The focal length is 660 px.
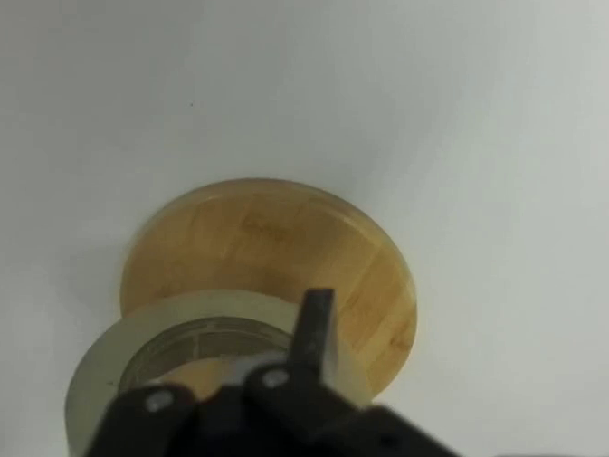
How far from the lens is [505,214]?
326 mm

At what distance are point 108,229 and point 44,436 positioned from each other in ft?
0.565

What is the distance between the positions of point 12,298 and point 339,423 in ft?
1.126

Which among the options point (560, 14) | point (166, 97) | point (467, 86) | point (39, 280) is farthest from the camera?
point (39, 280)

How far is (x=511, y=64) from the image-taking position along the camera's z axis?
28.9 cm

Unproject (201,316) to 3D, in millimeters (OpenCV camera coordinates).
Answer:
(-43, 37, 287)

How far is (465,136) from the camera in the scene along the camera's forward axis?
0.309 m

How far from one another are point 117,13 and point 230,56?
5.1 cm

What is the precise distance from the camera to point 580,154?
30.5 cm

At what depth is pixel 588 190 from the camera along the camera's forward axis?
31.3cm

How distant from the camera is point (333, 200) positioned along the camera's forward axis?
1.078ft

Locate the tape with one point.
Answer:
(95,383)

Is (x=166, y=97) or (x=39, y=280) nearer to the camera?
(x=166, y=97)

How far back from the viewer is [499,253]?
0.338 m

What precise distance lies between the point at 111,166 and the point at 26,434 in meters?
0.213

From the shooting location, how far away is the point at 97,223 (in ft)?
1.189

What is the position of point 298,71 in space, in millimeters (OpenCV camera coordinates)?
(-2, -72, 305)

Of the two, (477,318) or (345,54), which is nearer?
(345,54)
